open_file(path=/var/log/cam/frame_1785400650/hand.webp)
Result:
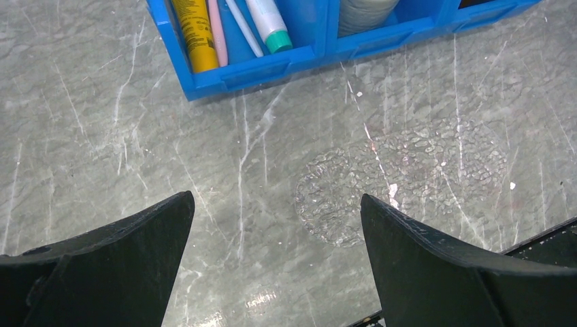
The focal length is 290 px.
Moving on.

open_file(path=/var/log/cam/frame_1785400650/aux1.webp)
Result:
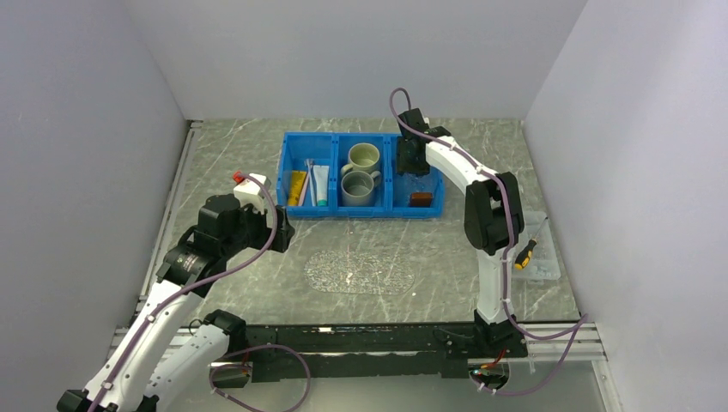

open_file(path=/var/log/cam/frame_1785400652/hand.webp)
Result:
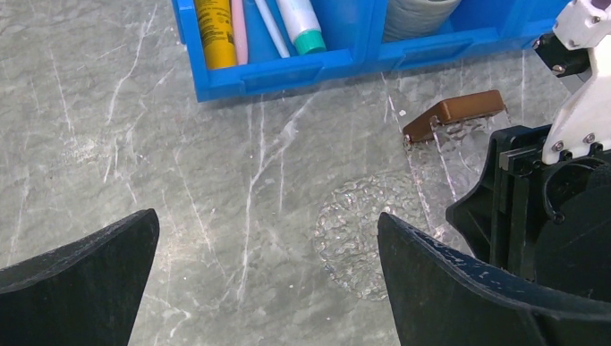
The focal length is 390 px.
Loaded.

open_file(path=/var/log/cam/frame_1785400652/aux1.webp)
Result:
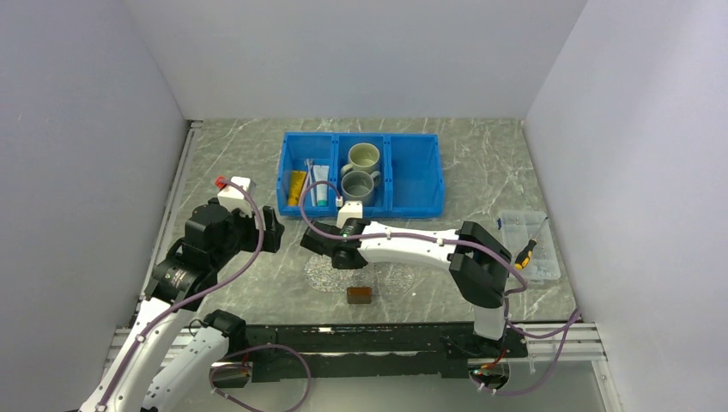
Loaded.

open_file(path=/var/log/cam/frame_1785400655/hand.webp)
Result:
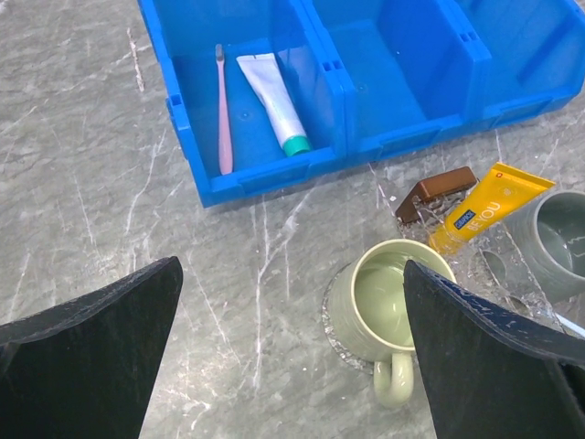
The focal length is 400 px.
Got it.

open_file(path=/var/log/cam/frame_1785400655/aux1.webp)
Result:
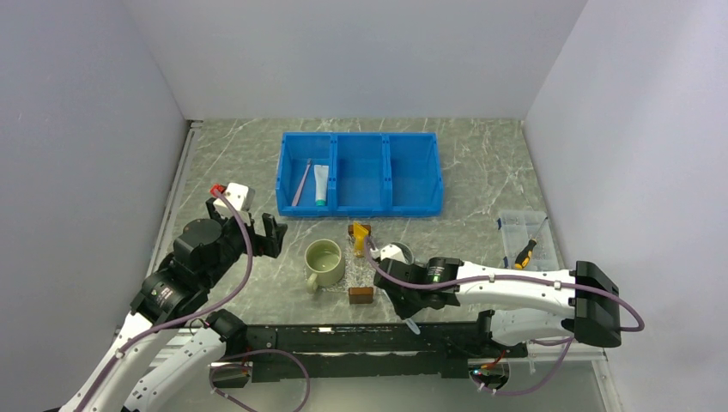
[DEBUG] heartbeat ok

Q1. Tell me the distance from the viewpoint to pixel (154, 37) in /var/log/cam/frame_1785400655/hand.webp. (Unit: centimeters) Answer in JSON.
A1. {"answer_cm": 37.2}

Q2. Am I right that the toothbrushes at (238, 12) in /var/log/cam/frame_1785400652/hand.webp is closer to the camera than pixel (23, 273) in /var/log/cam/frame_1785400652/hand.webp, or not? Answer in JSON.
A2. {"answer": false}

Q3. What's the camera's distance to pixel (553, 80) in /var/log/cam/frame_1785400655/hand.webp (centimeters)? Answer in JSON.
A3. {"answer_cm": 47.1}

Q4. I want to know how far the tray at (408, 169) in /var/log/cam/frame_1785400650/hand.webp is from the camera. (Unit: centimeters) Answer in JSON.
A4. {"answer_cm": 37.3}

